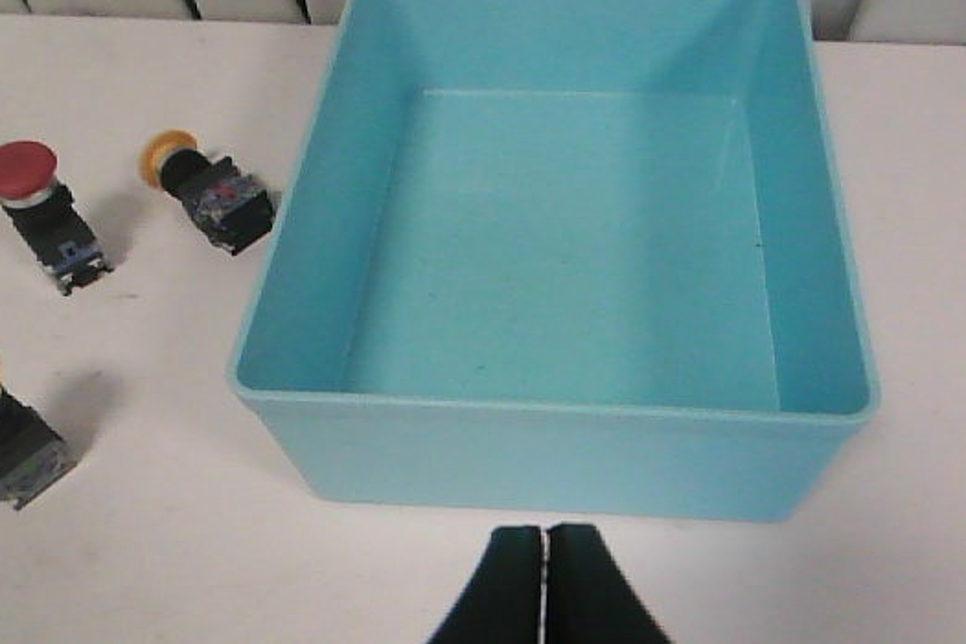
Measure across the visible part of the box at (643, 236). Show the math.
True size ≈ 23.6 cm
Endpoints: (276, 236), (847, 236)
Apparent size = 847 - 276 = 571 px
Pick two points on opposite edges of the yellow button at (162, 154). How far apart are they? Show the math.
True size ≈ 3.4 cm
Endpoints: (142, 178), (184, 131)
Apparent size = √((184 - 142)² + (178 - 131)²) = 63 px
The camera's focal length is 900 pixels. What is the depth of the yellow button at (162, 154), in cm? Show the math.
Distance from the camera = focal length × true size / apparent size = 900 × 3.4 / 63 = 48.6 cm
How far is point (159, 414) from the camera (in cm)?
44.3
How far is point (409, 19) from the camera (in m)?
0.538
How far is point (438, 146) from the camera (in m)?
0.546
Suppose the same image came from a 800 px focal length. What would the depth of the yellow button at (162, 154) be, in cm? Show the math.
Distance from the camera = focal length × true size / apparent size = 800 × 3.4 / 63 = 43.2 cm
